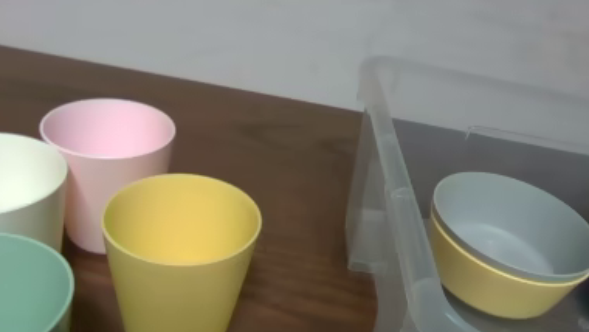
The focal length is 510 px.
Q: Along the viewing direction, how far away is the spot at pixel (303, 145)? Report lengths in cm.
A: 52.3
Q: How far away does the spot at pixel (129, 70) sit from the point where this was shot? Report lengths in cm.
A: 60.9
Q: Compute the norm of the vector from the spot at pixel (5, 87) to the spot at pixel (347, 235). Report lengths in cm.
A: 38.1
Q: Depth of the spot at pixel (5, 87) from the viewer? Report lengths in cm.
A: 52.6
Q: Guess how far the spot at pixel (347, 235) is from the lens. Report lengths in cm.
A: 38.7
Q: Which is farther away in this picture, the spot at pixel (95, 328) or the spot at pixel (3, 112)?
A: spot at pixel (3, 112)
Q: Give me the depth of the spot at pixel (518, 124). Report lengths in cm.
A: 37.6
